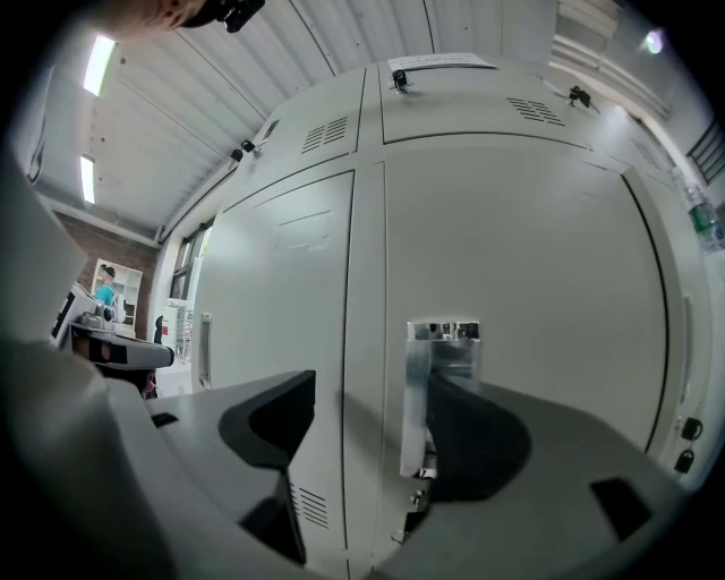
camera to the spot at <399, 316> distance pls
Measure in inches. Number only. 4.3
In three-dimensional space, how far apart are the spot at <401, 360> and the spot at <409, 324>? Measure in inches. Number only. 0.9
depth from camera for the spot at <275, 359>
Measure in inches. Number only. 5.3
What is the distance between the spot at <275, 359> and the spot at <406, 385>, measured point to point? Measure in inches. Number only. 4.4
Please report the distance between the lens and the spot at <406, 385>. Measure in inches. Number only. 3.8
Does the spot at <401, 360> lie beyond 8.3 in of the camera? no
